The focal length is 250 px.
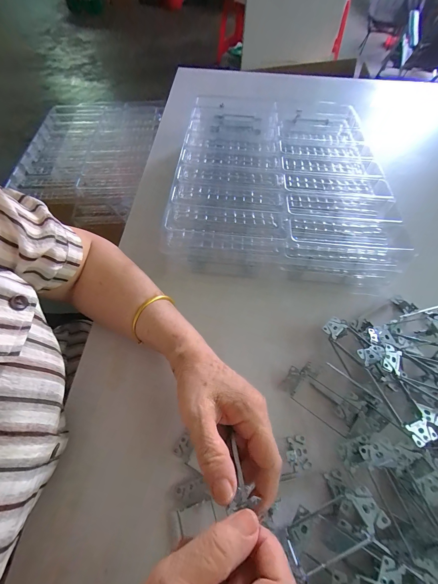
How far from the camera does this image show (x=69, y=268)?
0.979 feet

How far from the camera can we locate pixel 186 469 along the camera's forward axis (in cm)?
27.3

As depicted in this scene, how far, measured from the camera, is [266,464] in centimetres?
20.5

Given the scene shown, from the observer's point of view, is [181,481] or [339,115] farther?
[339,115]

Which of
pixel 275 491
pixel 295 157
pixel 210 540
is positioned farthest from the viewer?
pixel 295 157

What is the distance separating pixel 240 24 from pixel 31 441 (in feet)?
9.262

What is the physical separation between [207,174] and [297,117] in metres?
0.264

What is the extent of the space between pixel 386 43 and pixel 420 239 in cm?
224.1

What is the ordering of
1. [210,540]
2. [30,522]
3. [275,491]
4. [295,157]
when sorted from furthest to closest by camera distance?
[295,157] > [30,522] > [275,491] > [210,540]

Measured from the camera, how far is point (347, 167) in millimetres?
458

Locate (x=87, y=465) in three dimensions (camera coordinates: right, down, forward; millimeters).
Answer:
(-145, 191, 280)

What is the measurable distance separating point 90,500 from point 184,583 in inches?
6.62

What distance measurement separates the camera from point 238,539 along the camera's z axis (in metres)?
0.164

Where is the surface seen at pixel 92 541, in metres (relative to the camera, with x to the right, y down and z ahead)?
(-0.122, 0.240, 0.244)

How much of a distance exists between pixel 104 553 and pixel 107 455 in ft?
0.262

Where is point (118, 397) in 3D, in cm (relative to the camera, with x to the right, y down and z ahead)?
(-12.5, 13.2, 31.8)

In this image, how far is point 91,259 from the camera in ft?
1.057

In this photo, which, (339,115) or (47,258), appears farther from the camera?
(339,115)

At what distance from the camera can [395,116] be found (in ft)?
2.861

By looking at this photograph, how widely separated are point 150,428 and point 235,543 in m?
0.165

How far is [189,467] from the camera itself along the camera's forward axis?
0.274 metres

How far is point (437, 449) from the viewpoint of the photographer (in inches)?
11.05
